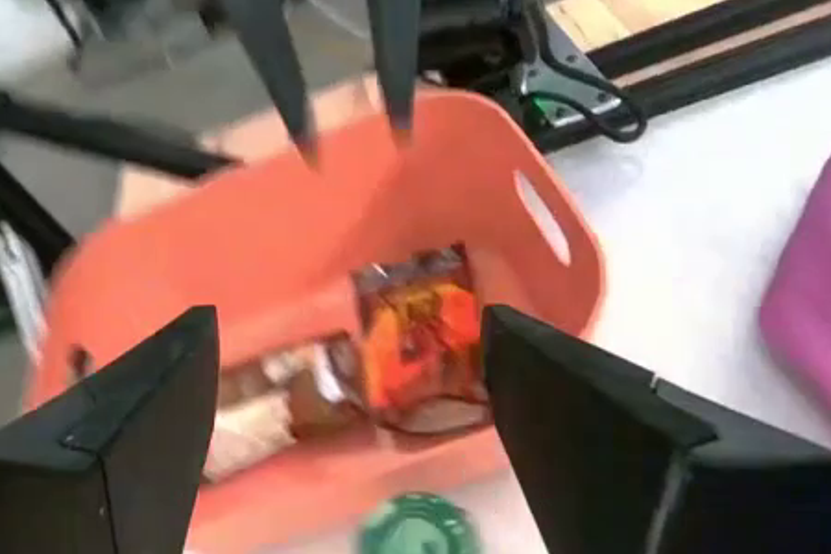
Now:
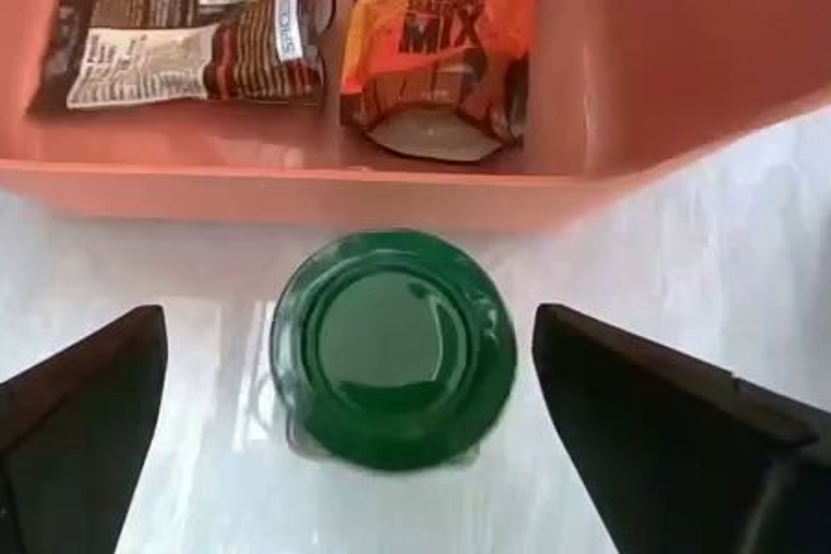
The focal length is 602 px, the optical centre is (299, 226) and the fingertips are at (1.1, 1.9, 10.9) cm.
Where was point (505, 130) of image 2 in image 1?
[483, 395]
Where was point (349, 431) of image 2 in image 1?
out of view
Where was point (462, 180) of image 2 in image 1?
[466, 442]
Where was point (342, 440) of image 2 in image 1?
out of view
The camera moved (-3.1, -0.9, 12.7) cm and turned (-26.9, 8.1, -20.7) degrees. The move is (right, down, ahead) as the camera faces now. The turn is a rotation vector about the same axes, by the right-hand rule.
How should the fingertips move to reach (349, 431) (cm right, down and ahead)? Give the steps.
Match in image 1: out of view, so can't triangulate
Estimated depth ≈ 9.9 cm
Right of the camera = (x − centre x) × depth ÷ focal length = (349 − 299) × 9.9 ÷ 602 = 0.8 cm
Down from the camera = (y − centre y) × depth ÷ focal length = (431 − 226) × 9.9 ÷ 602 = 3.4 cm
From the fingertips = (right, down, depth) − fingertips = (0.8, 3.4, 9.9) − (1.1, 1.9, 10.9) = (-0.3, 1.5, -1.0) cm
Is that point where the fingertips would close? maybe
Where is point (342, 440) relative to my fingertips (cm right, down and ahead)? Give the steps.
Match in image 1: out of view, so can't triangulate
Estimated depth ≈ 9.9 cm
Right of the camera = (x − centre x) × depth ÷ focal length = (342 − 299) × 9.9 ÷ 602 = 0.7 cm
Down from the camera = (y − centre y) × depth ÷ focal length = (440 − 226) × 9.9 ÷ 602 = 3.5 cm
From the fingertips = (right, down, depth) − fingertips = (0.7, 3.5, 9.9) − (1.1, 1.9, 10.9) = (-0.4, 1.6, -1.0) cm
Is that point where the fingertips would close? maybe
